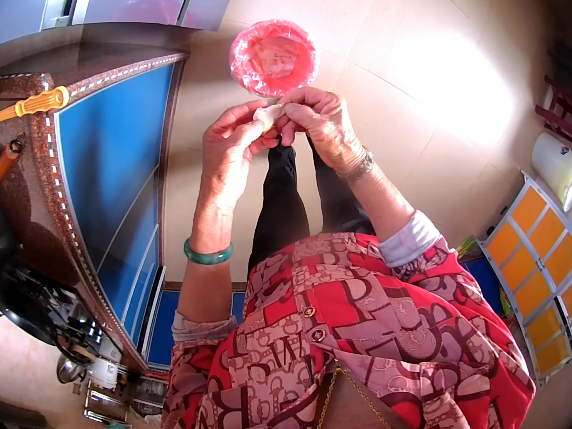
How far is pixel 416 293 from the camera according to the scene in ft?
0.627

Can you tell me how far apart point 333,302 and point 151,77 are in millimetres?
763

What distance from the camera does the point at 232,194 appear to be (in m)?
0.279

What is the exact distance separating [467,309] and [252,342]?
8.68 inches

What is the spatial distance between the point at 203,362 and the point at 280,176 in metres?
0.651

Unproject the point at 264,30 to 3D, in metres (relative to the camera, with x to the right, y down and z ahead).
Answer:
(-0.055, -0.530, 0.535)

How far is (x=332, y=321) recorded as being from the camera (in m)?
0.185

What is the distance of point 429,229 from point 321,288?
0.165 meters

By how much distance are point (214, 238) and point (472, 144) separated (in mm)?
1485

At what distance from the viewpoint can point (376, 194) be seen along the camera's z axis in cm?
27.4

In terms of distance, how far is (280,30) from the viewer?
529mm

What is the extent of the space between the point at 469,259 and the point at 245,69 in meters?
2.377

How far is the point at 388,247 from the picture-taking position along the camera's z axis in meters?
0.295

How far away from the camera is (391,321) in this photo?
0.579 feet

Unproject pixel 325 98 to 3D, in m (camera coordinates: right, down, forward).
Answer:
(0.047, -0.132, 0.246)

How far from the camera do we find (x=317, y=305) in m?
0.209

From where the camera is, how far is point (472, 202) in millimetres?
1379

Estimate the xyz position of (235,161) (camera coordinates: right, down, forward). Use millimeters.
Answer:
(-55, -58, 252)
